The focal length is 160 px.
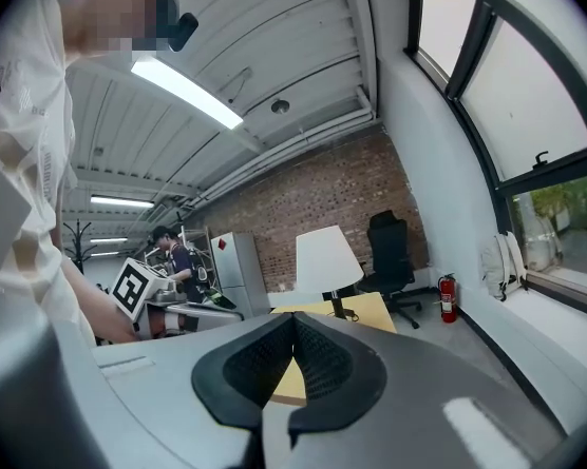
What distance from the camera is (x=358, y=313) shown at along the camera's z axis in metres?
0.60

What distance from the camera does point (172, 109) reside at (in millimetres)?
1279

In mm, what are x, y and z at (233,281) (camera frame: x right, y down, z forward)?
(-930, 743, 2352)

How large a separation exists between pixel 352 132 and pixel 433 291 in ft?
8.49

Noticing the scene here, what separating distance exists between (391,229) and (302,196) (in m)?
1.40

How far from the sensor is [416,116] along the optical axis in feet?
3.37

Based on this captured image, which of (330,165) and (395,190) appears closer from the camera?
(395,190)

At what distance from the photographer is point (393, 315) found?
5.151ft

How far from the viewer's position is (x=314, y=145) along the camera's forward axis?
7.697ft

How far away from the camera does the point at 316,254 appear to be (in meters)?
0.44

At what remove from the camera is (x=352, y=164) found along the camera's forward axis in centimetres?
217.2

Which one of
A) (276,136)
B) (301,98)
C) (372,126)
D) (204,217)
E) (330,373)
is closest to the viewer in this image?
(330,373)

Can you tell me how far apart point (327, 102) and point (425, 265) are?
2.67 meters

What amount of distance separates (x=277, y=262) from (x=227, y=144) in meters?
2.14

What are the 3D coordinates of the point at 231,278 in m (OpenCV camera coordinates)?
(-0.967, 0.696, 2.363)

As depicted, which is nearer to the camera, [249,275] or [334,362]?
[334,362]

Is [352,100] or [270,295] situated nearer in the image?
[352,100]

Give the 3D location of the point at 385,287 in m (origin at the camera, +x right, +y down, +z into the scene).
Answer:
(0.883, 0.507, 1.361)

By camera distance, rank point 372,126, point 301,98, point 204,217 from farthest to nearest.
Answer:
point 204,217 → point 372,126 → point 301,98

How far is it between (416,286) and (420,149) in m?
1.76

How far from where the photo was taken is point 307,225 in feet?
8.14

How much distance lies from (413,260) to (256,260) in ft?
8.07

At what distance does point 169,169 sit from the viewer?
7.538 feet
